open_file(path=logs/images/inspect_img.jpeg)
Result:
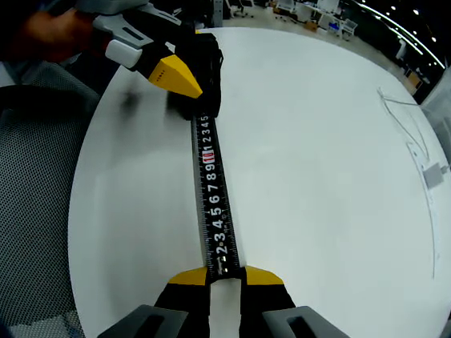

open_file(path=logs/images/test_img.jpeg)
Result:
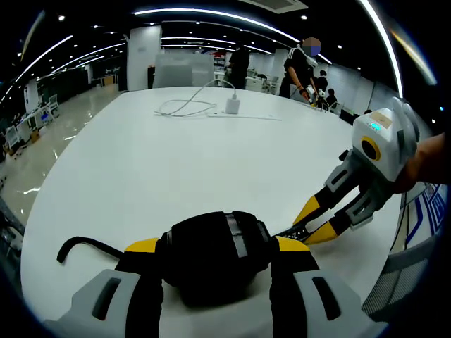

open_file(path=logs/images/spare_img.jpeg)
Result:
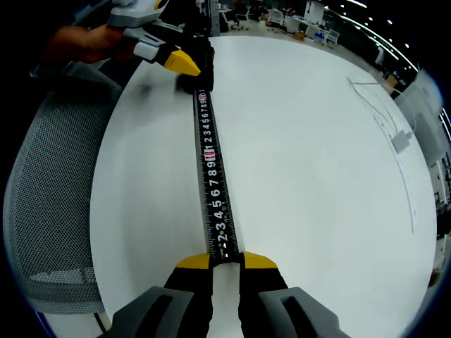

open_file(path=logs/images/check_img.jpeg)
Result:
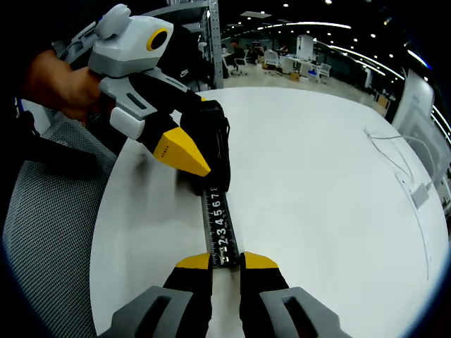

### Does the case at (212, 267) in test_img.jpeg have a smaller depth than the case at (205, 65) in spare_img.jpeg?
yes

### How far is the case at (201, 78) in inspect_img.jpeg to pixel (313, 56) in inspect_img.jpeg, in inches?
12.7 inches

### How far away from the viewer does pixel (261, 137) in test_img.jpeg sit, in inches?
14.9 inches

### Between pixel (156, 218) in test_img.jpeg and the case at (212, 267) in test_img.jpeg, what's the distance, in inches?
5.0 inches

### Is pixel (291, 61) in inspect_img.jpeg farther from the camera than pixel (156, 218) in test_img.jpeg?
yes

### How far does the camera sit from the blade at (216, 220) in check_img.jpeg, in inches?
5.3 inches

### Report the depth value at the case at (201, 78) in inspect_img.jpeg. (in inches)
5.9 inches

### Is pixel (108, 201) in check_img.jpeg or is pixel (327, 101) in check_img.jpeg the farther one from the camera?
pixel (327, 101) in check_img.jpeg

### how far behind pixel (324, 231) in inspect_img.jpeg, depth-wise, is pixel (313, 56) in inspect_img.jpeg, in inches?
6.5 inches

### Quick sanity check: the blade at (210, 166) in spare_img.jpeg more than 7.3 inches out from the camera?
no

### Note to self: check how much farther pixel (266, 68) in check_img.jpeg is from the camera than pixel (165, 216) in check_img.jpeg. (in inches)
117.1 inches

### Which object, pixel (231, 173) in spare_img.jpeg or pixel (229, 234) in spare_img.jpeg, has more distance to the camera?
pixel (231, 173) in spare_img.jpeg

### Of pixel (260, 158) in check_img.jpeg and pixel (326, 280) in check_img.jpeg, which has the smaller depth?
pixel (326, 280) in check_img.jpeg

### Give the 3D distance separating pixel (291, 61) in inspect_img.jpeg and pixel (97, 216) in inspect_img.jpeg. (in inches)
15.0 inches

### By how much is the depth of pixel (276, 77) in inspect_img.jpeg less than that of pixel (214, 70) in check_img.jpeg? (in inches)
17.2 inches

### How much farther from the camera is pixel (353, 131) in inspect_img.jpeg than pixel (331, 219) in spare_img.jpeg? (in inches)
2.2 inches

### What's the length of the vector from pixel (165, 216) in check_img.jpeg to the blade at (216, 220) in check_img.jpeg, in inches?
2.4 inches

